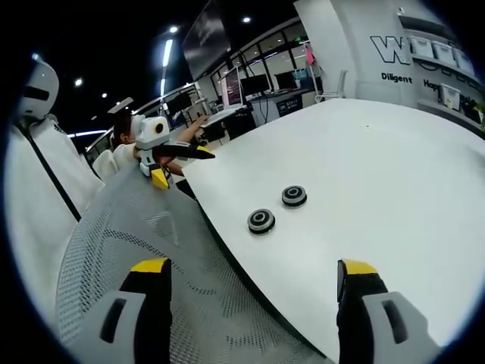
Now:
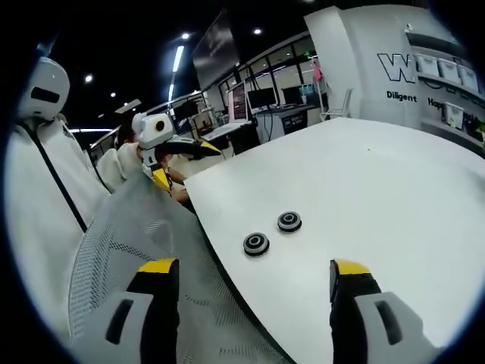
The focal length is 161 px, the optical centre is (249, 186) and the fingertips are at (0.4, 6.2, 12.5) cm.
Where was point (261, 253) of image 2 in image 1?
[267, 230]
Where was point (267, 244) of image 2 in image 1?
[273, 220]
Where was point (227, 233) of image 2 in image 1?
[230, 216]
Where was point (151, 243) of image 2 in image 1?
[150, 232]
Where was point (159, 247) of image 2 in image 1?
[159, 236]
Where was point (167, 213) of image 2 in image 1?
[167, 203]
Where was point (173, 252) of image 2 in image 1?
[174, 242]
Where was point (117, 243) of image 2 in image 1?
[112, 229]
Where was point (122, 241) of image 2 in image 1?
[118, 228]
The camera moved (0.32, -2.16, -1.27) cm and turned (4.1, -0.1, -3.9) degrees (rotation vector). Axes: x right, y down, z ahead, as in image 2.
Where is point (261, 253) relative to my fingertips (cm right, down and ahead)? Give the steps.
Same point in image 1: (267, 230)
Lens distortion: small
Without the rotation = (267, 230) rotated by (-4.1, 0.1, 3.9) degrees = (264, 244)
Parallax in y = 244 - 253 = -9 px, too small to triangulate
Depth by eye ≈ 24.4 cm
Right of the camera ≈ 1.9 cm
Down from the camera ≈ 10.7 cm
From the fingertips = (right, down, depth) - fingertips = (1.9, 10.7, 24.4) - (0.4, 6.2, 12.5) = (1.5, 4.5, 11.9) cm
Would the fingertips close on that exact spot? no
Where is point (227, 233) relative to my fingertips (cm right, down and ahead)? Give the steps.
Same point in image 1: (230, 216)
Lens distortion: small
Without the rotation = (230, 216) rotated by (-4.1, 0.1, 3.9) degrees = (228, 227)
Parallax in y = 227 - 233 = -6 px, too small to triangulate
Depth by eye ≈ 31.4 cm
Right of the camera ≈ -4.4 cm
Down from the camera ≈ 9.4 cm
From the fingertips = (right, down, depth) - fingertips = (-4.4, 9.4, 31.4) - (0.4, 6.2, 12.5) = (-4.8, 3.2, 18.9) cm
Would the fingertips close on that exact spot? no
